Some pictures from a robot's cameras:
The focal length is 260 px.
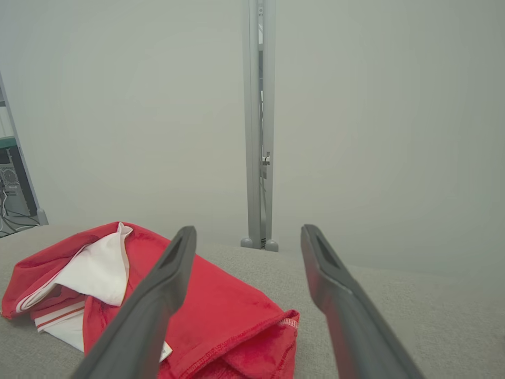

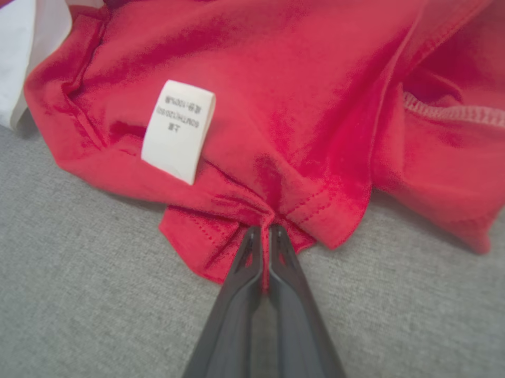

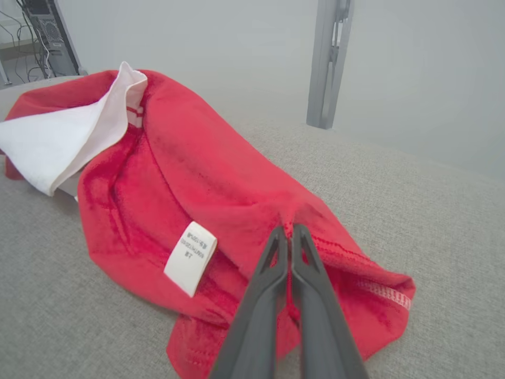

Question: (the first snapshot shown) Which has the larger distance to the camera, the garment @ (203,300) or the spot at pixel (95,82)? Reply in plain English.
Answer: The spot at pixel (95,82) is the farther one.

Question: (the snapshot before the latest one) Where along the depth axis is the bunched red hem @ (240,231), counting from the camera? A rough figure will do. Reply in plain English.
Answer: I'd say 9 cm.

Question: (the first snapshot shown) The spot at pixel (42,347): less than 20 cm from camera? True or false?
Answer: False.

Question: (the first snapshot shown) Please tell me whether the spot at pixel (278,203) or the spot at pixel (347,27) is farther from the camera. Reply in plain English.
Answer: It's the spot at pixel (278,203).

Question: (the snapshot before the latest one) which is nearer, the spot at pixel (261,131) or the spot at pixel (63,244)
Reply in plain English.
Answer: The spot at pixel (261,131) is closer.

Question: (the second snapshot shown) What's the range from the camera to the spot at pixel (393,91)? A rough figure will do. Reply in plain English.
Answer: I'd estimate 9 cm.

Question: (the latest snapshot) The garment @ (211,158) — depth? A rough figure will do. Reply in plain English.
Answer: 17 cm from the camera.

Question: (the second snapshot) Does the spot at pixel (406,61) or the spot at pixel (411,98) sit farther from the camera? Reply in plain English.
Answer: The spot at pixel (411,98) is farther.

